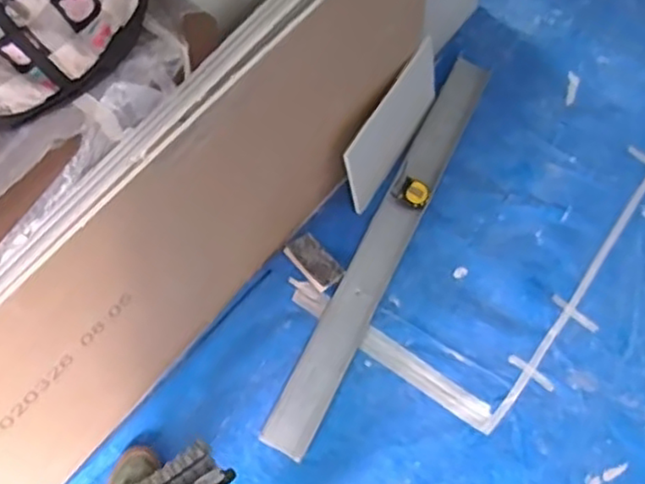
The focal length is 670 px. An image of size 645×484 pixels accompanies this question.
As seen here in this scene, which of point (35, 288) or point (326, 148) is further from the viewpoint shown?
point (326, 148)

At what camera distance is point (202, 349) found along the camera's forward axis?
4.791 feet

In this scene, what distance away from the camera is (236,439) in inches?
56.23

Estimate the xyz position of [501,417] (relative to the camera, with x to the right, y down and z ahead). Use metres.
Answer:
(0.388, 0.380, 1.462)

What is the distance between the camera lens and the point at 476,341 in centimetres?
153.4

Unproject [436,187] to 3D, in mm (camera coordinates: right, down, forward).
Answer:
(275, -132, 1630)

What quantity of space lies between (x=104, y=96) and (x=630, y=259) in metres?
1.279

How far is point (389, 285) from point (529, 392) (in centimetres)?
38.5

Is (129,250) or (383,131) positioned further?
(383,131)

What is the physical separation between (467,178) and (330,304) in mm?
471

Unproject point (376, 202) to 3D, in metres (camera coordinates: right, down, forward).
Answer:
(0.130, -0.096, 1.638)

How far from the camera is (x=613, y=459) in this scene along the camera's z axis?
56.65 inches

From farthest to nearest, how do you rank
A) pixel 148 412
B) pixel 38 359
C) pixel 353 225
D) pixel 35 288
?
pixel 353 225 → pixel 148 412 → pixel 38 359 → pixel 35 288

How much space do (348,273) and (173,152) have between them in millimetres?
647

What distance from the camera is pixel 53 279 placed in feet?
3.135

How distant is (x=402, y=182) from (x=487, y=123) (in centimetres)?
27.5

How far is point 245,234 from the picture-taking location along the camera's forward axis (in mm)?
1403

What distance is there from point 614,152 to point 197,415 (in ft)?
3.987

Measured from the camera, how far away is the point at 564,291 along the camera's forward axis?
158.6 cm

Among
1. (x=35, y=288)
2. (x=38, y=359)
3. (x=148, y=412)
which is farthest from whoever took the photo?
(x=148, y=412)

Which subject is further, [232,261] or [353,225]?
[353,225]

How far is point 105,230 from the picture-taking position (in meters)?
0.988

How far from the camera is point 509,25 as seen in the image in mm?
1907
